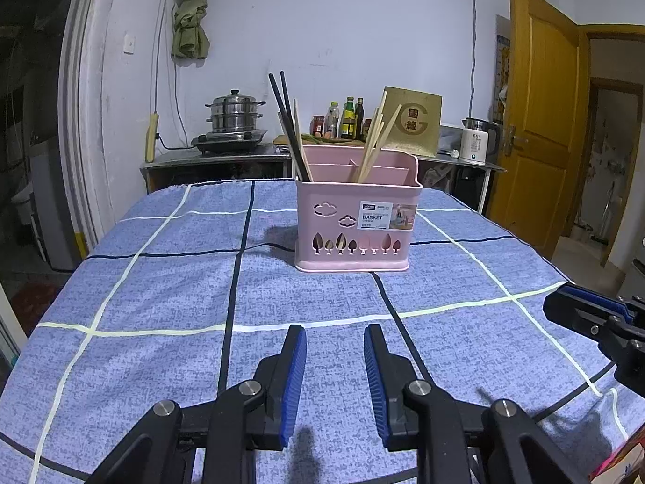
[request] Is the pink basket at pixel (352, 225) slimmer than 20 centimeters? True or false?
[reply] true
[request] Given that the pink basket at pixel (352, 225) won't move, must the blue checked cloth at pixel (196, 271) go left or right to reach it?
[reply] right
